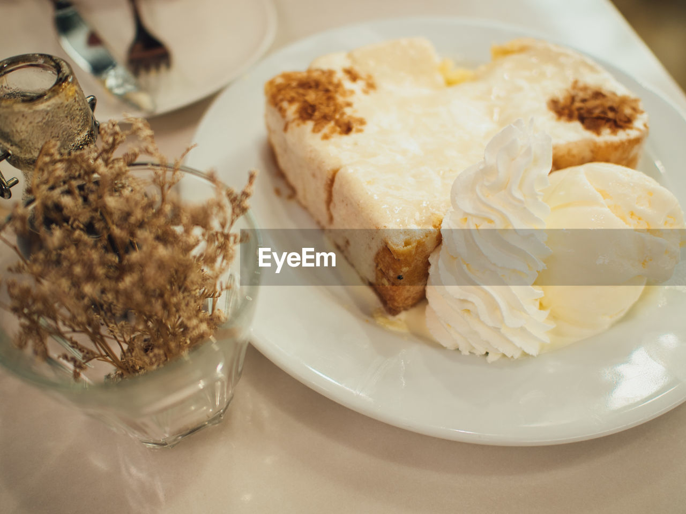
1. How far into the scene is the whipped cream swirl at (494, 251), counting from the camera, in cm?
About 18.0 centimeters.
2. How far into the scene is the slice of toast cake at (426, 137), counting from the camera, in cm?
About 21.4 centimeters.
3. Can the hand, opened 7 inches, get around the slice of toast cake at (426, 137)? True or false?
true
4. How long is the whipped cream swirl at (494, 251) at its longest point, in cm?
around 6.7 centimeters
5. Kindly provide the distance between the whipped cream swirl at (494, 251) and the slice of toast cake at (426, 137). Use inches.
Looks like 2.1 inches.
